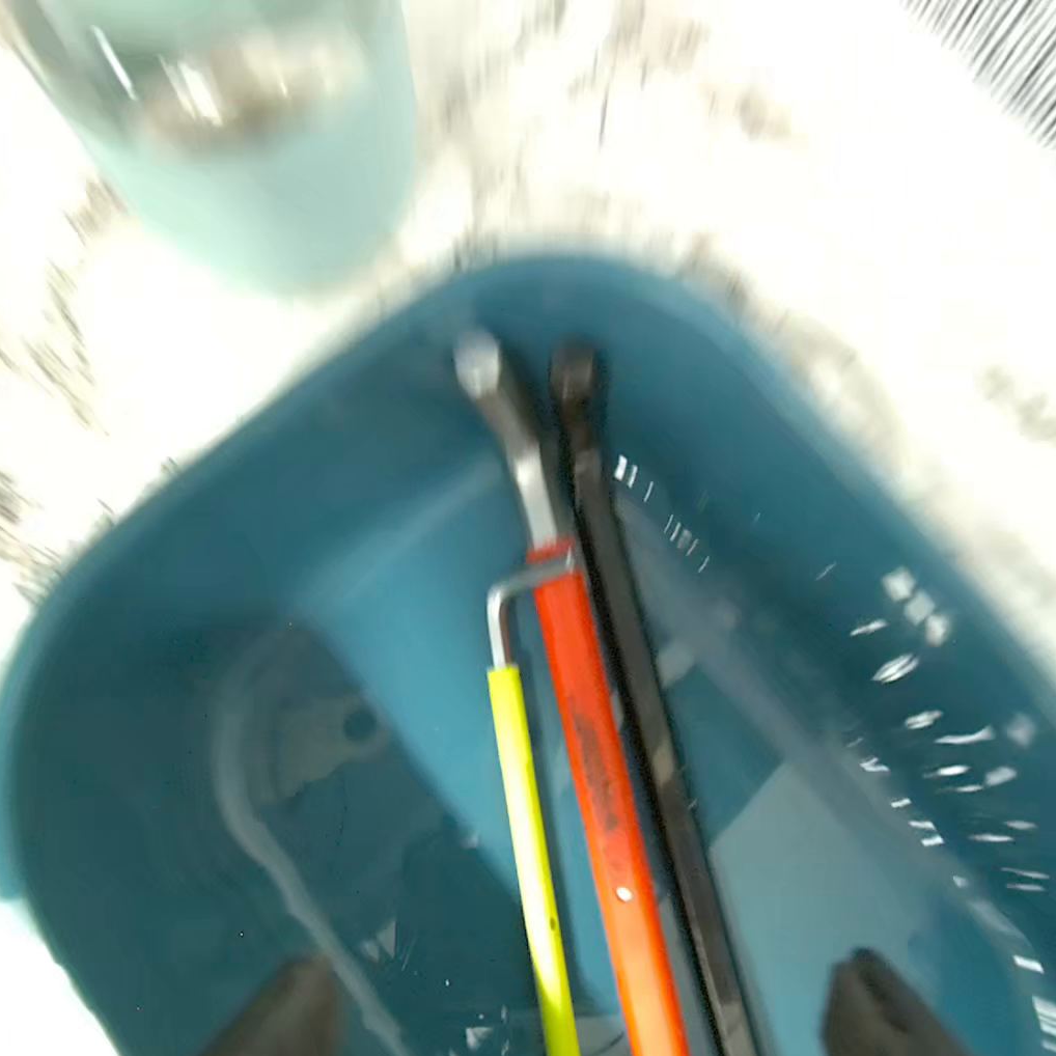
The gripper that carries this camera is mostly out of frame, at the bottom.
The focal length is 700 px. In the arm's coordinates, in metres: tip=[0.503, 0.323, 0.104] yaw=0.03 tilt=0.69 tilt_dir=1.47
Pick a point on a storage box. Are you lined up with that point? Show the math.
Storage box: at (799, 539)
Going straight down, the gripper lands at: (558, 910)
Error right in the picture ≈ 0.051 m
Error up in the picture ≈ 0.078 m
Picture right, in the arm's axes = (cos(yaw), sin(yaw)) = (cos(0.03), sin(0.03)) = (1.000, 0.030)
Picture up, in the arm's axes = (-sin(yaw), cos(yaw)) = (-0.030, 1.000)
Move = error right × picture right + error up × picture up = 0.051 × (1.000, 0.030) + 0.078 × (-0.030, 1.000) = (0.049, 0.080) m
Target = tip + move = (0.503, 0.323) + (0.049, 0.080) = (0.552, 0.403) m
Distance to move = √(0.049² + 0.080²) = 0.094 m
Lined up (within 0.02 m)? 0.094 ≥ 0.02, so no
